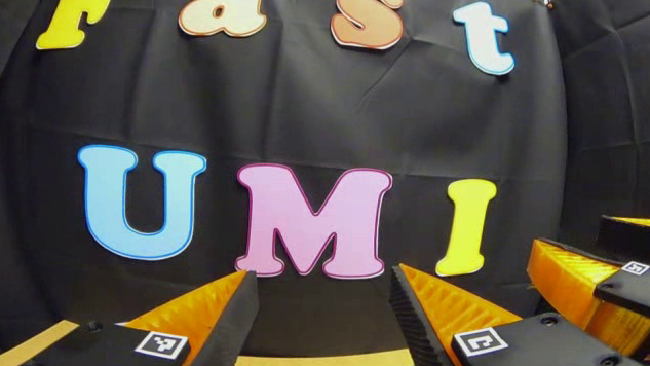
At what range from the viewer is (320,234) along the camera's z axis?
0.772 meters

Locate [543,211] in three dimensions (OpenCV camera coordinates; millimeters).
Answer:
(708, 138, 890)

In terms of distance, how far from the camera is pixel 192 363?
67mm

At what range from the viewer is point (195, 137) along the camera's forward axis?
731 millimetres

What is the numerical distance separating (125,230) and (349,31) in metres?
0.841

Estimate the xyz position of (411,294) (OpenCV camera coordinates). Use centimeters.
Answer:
(3.2, 4.9, 11.5)

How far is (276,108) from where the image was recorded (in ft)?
2.463

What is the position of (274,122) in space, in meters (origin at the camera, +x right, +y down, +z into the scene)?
(-0.120, -0.160, 0.751)

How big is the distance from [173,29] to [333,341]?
104.5 cm

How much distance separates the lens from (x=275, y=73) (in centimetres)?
74.8

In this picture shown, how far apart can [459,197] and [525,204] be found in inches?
10.30

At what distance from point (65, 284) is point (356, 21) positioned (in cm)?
121.5

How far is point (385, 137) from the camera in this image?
795mm

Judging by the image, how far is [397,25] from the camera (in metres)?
0.803

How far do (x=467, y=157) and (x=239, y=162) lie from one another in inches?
23.68

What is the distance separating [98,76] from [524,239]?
53.77 inches

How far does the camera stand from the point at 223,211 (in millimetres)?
745

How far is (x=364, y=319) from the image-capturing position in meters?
0.799
